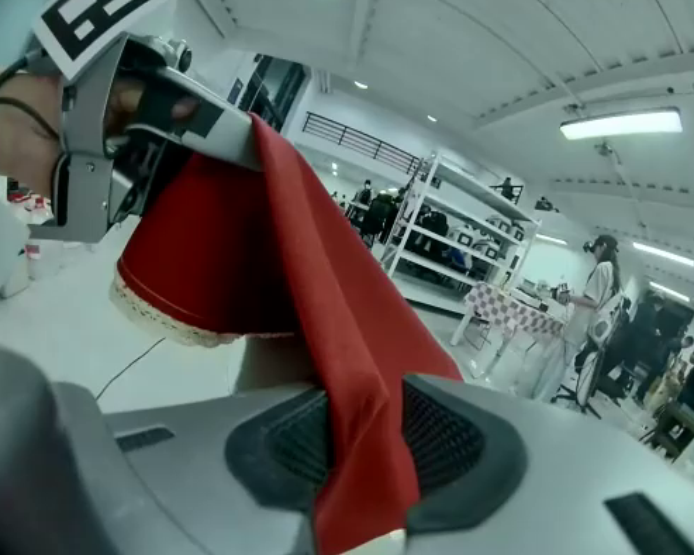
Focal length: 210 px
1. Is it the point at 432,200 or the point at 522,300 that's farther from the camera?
point at 432,200
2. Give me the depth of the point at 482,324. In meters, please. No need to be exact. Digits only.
3.1
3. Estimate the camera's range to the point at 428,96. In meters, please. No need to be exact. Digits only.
2.3
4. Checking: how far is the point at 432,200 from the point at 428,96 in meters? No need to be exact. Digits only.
1.6
